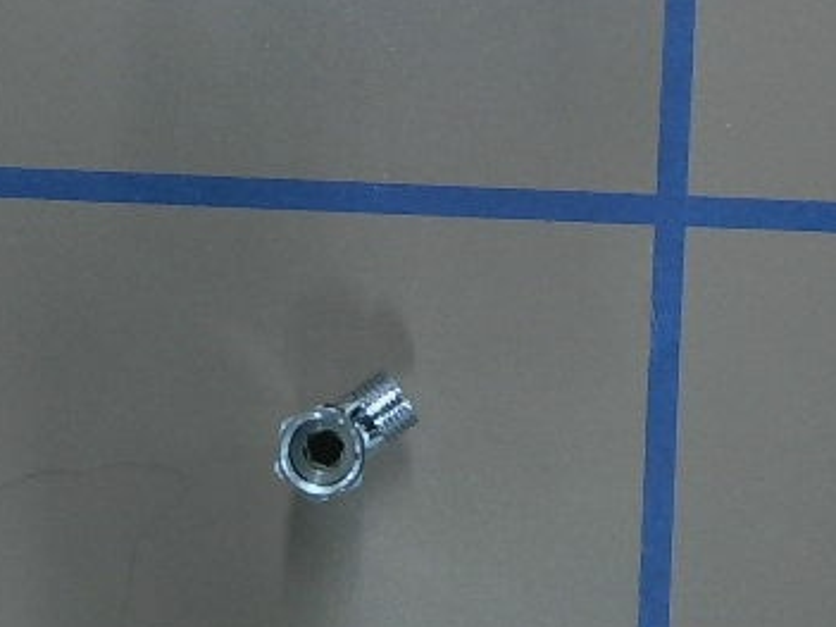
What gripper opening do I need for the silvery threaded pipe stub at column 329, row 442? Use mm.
21 mm
